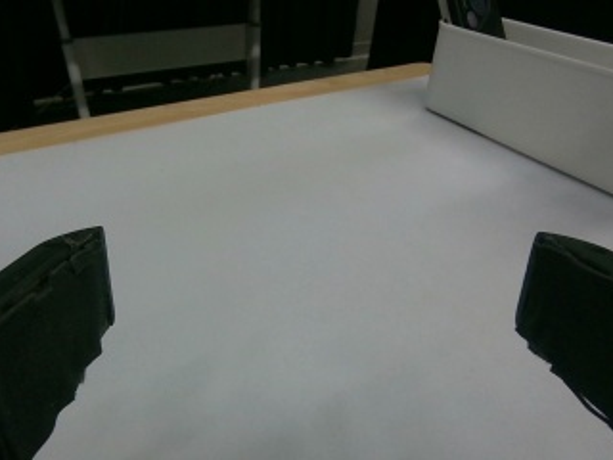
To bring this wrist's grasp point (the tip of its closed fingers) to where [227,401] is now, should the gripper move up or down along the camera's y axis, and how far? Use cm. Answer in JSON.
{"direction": "down", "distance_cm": 7.3}

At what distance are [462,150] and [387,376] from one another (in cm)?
28.7

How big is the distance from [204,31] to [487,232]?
1677 millimetres

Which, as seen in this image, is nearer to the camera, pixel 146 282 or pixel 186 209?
pixel 146 282

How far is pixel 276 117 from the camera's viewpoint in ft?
1.49

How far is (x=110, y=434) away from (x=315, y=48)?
105.67 inches

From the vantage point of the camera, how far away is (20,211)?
0.28 metres

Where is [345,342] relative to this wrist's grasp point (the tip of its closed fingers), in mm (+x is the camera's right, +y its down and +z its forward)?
(20, 53, 113)

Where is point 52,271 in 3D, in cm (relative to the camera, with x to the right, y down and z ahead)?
(-4.2, 0.7, 6.6)

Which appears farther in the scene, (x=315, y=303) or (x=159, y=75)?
(x=159, y=75)

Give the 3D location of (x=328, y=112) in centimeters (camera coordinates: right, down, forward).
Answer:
(2.4, -13.4, 47.8)

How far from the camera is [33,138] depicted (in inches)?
16.03

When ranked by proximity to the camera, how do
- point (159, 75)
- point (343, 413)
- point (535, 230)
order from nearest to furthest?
point (343, 413) < point (535, 230) < point (159, 75)

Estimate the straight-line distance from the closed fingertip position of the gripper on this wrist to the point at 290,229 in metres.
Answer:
0.19

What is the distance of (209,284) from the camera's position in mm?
249

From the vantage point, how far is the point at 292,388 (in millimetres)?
201

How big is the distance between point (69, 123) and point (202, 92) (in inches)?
69.65

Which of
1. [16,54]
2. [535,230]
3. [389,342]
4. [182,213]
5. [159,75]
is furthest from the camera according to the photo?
[159,75]

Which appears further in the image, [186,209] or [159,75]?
[159,75]

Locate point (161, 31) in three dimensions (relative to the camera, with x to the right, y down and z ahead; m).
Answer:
(-0.565, -0.774, 1.579)

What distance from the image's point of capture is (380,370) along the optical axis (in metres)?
0.21

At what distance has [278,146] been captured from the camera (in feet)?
1.31

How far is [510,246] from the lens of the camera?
0.31m

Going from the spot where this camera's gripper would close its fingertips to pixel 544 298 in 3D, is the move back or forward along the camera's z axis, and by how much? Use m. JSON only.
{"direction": "back", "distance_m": 0.029}

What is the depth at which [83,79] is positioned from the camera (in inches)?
59.99

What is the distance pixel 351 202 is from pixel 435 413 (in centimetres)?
17.5

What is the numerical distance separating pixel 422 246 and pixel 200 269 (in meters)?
0.15
